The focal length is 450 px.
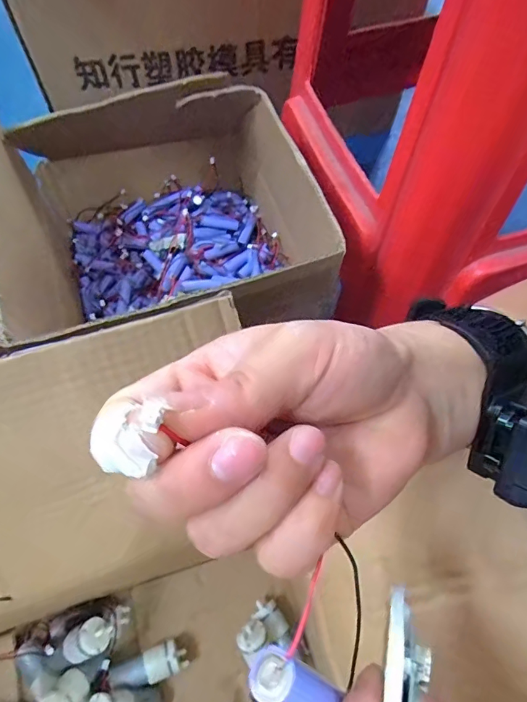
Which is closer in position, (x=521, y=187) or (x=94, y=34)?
(x=521, y=187)

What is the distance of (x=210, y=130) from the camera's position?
56.7 centimetres

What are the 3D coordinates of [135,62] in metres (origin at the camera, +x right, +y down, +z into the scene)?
(-0.173, -0.390, 0.606)

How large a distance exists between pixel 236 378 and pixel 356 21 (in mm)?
668

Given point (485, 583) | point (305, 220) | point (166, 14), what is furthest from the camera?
point (166, 14)

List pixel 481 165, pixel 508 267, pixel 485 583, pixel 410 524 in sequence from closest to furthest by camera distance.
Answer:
pixel 485 583
pixel 410 524
pixel 481 165
pixel 508 267

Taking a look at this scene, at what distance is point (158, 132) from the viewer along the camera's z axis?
0.60 m

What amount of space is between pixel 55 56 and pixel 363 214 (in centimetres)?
48.0

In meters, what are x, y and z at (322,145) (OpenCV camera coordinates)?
(0.064, -0.224, 0.488)

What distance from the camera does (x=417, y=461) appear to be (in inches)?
5.78

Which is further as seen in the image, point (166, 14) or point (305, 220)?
point (166, 14)

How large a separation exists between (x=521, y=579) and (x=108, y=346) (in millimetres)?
251

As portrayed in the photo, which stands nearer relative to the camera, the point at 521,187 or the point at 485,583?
the point at 485,583

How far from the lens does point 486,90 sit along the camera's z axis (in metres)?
0.32

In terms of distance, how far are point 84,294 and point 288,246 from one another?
27.9cm

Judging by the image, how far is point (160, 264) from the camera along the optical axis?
0.59 m

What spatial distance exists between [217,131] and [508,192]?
0.35 metres

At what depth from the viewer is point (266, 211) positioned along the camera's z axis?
1.971ft

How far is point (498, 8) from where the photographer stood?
0.27 metres

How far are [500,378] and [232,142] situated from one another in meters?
0.49

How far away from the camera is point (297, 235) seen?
19.82 inches

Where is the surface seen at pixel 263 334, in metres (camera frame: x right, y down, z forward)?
(0.000, -0.005, 0.150)

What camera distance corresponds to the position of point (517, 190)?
0.36 m
